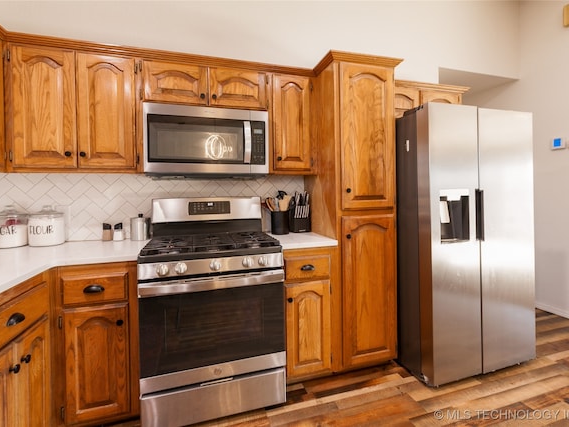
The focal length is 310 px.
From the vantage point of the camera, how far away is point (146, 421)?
167cm

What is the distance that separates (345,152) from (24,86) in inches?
77.5

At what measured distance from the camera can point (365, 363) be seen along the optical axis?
216 centimetres

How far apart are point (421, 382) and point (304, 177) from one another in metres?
1.73

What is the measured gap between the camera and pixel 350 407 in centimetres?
184

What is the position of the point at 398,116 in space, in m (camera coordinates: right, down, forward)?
(0.98, -0.83, 2.66)

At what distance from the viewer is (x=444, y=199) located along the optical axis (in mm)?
2006

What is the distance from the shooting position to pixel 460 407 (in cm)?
179

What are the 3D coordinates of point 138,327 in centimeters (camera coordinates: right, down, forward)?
(-77, 61, 170)

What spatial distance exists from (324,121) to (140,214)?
1.49 metres

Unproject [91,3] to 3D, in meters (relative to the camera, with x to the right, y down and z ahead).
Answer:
(-1.36, -1.48, 2.26)

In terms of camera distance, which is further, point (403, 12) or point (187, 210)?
point (403, 12)

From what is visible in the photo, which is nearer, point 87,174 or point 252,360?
point 252,360

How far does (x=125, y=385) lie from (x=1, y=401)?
2.03 ft

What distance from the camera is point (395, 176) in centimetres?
222

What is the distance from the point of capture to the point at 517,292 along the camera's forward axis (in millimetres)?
2127

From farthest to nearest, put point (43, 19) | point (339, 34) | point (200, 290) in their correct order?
point (339, 34) > point (43, 19) > point (200, 290)

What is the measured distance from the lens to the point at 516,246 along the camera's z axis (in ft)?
6.92

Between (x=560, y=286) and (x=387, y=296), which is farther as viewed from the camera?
(x=560, y=286)

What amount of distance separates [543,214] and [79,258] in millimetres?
4023

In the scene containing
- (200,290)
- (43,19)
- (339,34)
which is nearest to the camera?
(200,290)

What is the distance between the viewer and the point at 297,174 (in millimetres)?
2408

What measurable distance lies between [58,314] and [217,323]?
0.79 metres
